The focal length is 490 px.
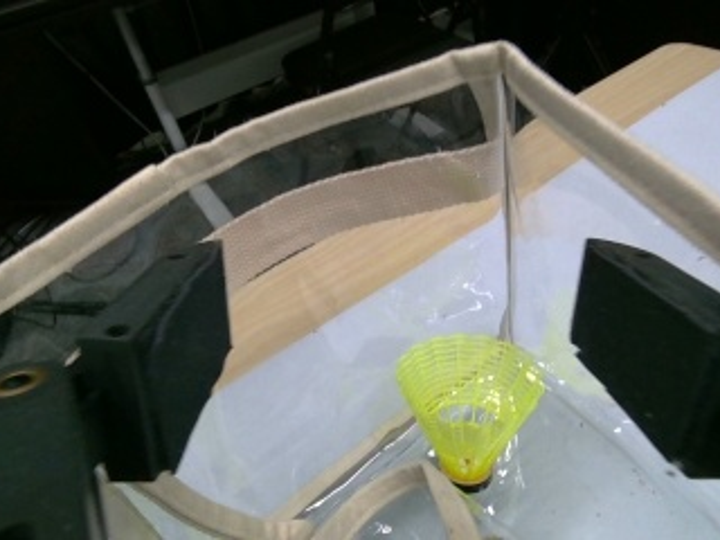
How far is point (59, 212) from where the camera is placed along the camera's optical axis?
163.7cm

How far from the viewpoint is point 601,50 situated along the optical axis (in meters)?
1.402

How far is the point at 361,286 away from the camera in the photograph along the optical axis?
1.190 feet

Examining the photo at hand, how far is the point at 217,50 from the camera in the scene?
157.5 cm

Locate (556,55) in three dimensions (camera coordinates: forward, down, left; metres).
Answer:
(1.431, -0.639, -0.586)

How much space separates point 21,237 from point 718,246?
190.9 cm

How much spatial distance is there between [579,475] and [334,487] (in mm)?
125

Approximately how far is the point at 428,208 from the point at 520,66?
0.067 m

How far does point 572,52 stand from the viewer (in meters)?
1.420

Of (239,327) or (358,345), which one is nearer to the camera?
(358,345)

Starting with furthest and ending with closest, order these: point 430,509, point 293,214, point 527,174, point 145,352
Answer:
point 527,174 → point 430,509 → point 293,214 → point 145,352

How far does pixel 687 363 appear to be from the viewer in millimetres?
73

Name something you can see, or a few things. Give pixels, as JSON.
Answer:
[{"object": "shuttlecock", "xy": [469, 394]}]

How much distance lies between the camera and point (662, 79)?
1.798 feet

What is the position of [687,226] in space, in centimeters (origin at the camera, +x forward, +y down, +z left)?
(10.0, -0.9, -6.8)

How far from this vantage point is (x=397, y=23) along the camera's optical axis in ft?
4.374

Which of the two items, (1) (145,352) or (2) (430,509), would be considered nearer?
(1) (145,352)

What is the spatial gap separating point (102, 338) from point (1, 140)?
165.7 cm
